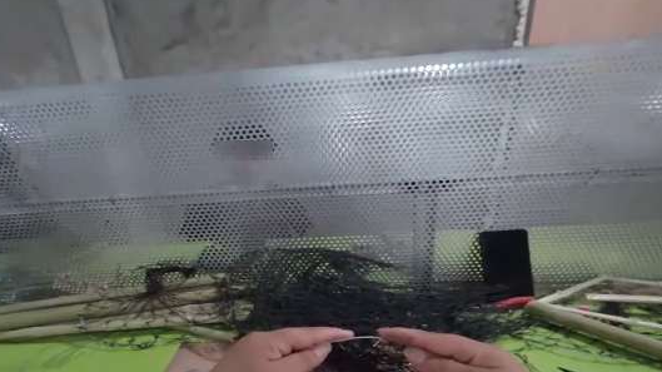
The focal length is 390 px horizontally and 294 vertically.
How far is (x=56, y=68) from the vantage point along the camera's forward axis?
200.4 centimetres

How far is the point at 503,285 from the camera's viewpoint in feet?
2.271

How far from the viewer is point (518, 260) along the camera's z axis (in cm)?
71.6

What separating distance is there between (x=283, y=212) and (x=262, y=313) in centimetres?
108.3

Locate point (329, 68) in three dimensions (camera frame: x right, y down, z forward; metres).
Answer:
(-0.029, -0.746, 2.401)

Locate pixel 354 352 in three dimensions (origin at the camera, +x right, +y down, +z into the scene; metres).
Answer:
(0.037, 0.299, 0.492)

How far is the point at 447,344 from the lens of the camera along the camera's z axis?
0.287 m

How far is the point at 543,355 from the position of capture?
1.604 ft

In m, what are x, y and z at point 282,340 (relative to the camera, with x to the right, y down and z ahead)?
(-0.036, 0.157, 0.277)

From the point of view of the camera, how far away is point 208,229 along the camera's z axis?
1.557 meters

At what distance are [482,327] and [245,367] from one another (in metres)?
0.413

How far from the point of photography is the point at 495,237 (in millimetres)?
725

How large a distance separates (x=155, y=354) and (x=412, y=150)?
172.7 centimetres

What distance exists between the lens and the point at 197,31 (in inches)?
92.48

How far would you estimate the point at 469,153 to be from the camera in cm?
207.7
